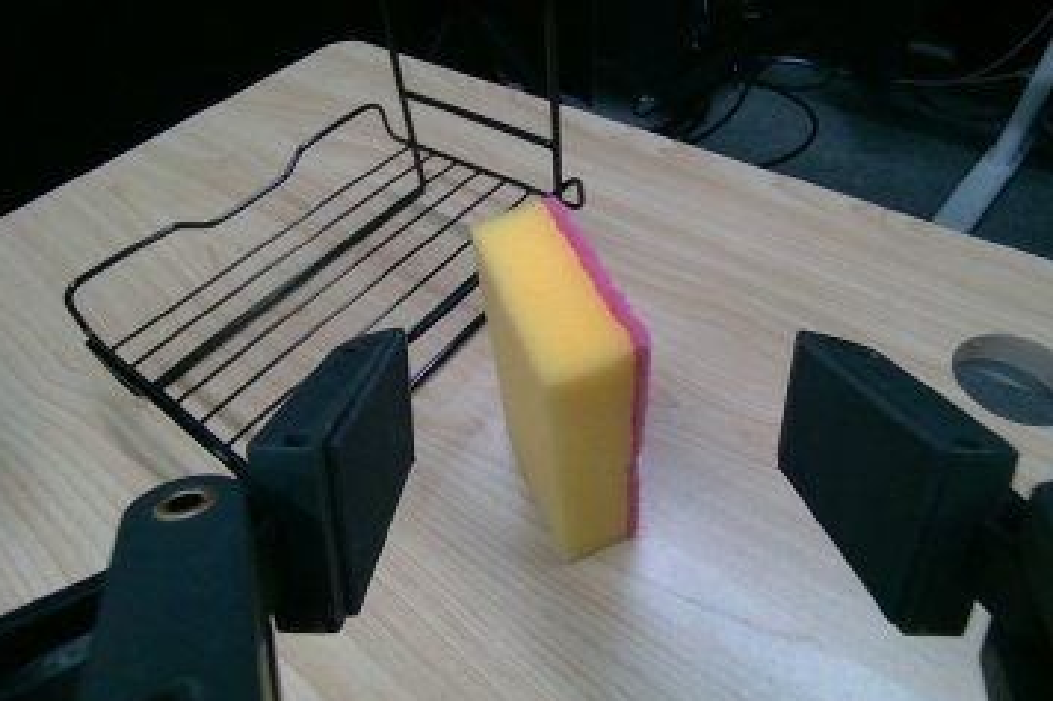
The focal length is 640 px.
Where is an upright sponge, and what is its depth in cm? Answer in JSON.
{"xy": [566, 374], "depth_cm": 15.9}
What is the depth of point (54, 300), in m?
0.359
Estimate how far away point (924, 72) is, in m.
1.681
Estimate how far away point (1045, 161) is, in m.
1.429
